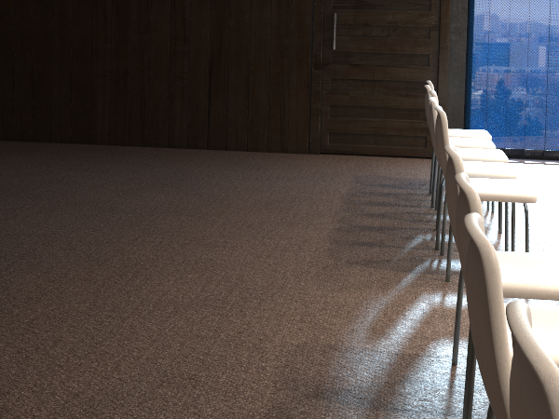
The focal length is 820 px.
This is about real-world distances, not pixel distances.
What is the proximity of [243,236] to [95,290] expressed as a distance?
1.27m

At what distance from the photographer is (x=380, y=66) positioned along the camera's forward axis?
8.25 metres

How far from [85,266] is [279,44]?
14.4ft

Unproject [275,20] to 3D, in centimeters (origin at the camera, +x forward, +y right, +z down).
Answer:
(830, -5, -194)

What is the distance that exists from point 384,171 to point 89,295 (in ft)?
13.2

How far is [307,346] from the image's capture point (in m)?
3.52

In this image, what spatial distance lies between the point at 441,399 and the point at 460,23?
571 centimetres

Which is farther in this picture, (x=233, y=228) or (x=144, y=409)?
(x=233, y=228)

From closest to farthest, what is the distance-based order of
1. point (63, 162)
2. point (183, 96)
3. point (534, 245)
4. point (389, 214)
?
point (534, 245), point (389, 214), point (63, 162), point (183, 96)

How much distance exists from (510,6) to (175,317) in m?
5.69

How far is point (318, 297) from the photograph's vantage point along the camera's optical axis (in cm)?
413

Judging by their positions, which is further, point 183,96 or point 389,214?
point 183,96

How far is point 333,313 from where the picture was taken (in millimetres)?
3913

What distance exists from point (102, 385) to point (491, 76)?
617cm

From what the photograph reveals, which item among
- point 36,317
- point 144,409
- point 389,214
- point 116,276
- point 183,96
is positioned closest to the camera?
point 144,409

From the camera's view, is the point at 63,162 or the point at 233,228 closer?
the point at 233,228

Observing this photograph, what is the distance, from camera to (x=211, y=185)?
6818 millimetres

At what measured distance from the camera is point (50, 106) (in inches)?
350

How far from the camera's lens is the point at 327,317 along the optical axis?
152 inches

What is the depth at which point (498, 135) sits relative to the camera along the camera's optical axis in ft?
27.6

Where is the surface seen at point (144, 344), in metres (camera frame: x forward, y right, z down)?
(3.54, -0.55, 0.53)

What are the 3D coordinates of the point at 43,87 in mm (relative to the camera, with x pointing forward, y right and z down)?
(8864, -2536, -1307)

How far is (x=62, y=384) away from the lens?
10.4 feet
